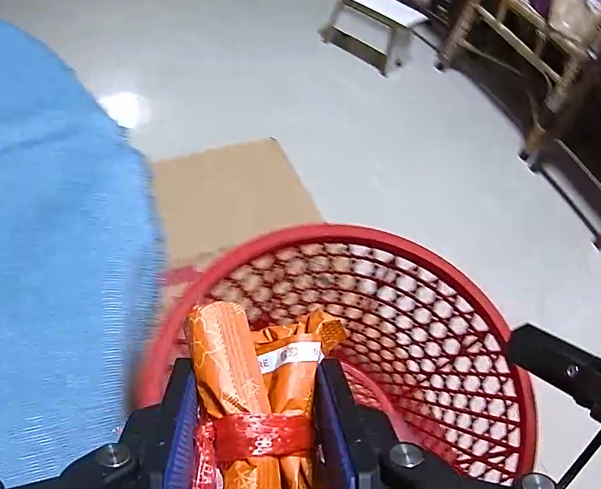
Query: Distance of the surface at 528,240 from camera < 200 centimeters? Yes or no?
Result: yes
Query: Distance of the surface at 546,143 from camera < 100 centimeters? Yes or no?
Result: no
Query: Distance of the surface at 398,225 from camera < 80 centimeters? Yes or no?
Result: no
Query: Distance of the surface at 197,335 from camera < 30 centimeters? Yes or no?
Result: yes
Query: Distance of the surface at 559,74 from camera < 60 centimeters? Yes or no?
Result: no
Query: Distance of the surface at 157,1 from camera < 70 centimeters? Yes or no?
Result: no
